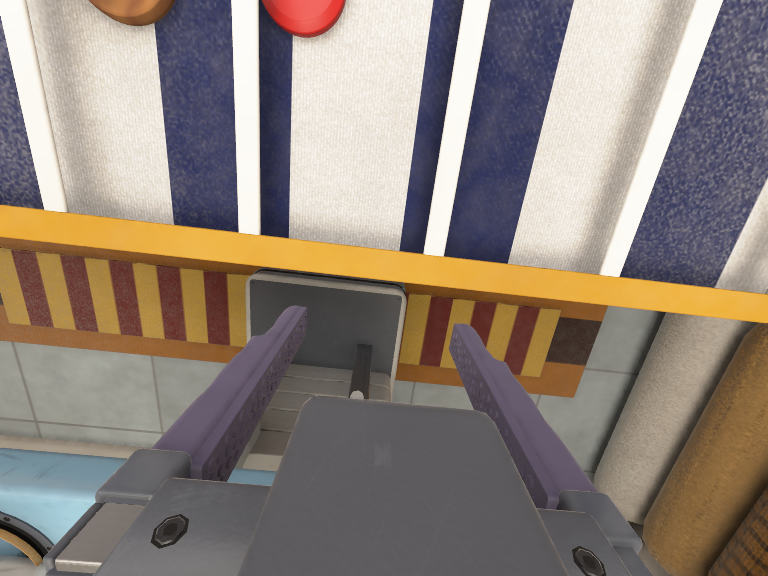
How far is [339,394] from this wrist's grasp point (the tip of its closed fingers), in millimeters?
875

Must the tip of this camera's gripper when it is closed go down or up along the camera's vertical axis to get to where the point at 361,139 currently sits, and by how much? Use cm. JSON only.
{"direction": "up", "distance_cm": 19.6}

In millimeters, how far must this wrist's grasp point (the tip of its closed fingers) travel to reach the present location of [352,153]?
261

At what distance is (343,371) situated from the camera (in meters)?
1.091

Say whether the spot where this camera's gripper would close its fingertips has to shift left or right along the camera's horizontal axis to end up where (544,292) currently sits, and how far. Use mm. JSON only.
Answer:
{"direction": "right", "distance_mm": 193}

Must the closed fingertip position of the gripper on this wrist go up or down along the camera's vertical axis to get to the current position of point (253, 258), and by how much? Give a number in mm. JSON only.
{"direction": "up", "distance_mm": 56}

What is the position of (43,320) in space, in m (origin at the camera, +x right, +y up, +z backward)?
(-1.429, -0.136, -1.248)

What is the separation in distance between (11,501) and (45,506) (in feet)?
0.096

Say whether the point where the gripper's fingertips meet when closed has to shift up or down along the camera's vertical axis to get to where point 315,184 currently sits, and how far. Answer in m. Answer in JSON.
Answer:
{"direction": "up", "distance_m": 0.149}

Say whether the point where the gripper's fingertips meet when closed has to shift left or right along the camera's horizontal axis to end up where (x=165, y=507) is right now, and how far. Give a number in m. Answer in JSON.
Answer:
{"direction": "left", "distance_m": 0.034}

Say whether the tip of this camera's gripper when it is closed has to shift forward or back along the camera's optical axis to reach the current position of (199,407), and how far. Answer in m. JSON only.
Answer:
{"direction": "back", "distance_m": 0.083}

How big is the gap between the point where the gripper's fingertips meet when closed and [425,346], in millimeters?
1162

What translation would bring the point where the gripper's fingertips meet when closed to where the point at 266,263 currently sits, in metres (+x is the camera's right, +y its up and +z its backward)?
(-0.132, 0.051, -0.174)

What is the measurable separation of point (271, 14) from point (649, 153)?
0.414 metres

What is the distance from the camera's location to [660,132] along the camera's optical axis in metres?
0.302

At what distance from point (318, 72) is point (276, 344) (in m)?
0.331

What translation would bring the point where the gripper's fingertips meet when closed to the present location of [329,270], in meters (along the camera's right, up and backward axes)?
(-0.061, 0.043, -0.177)

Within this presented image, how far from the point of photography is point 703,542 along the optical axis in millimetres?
1057

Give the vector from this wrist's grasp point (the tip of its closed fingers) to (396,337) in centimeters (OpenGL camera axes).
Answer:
(4.7, -15.5, -90.3)

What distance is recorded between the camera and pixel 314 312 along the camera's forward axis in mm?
1039
